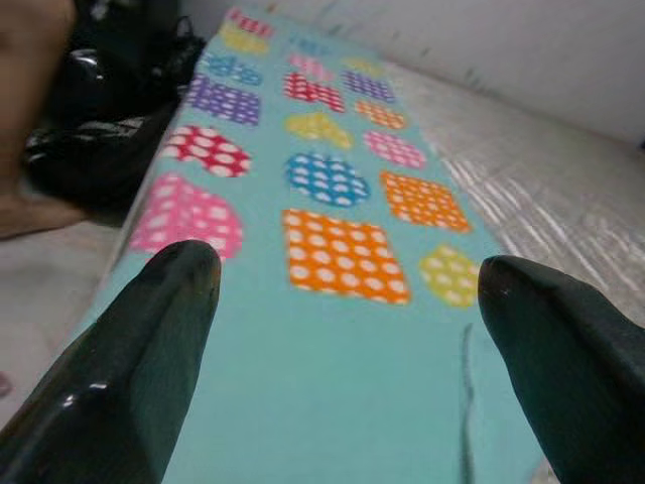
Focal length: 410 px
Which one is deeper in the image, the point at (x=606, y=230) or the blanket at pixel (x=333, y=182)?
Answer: The point at (x=606, y=230) is more distant.
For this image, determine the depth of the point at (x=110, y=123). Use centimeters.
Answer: 89.3 centimeters or so.
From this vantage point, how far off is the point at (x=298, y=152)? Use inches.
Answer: Roughly 24.3 inches.
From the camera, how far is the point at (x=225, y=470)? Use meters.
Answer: It's 0.248 meters away.
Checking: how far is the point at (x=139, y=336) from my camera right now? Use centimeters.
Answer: The camera is 6.2 centimeters from the point at (x=139, y=336).
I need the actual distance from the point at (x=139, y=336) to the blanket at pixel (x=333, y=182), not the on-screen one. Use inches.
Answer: About 21.0 inches apart.
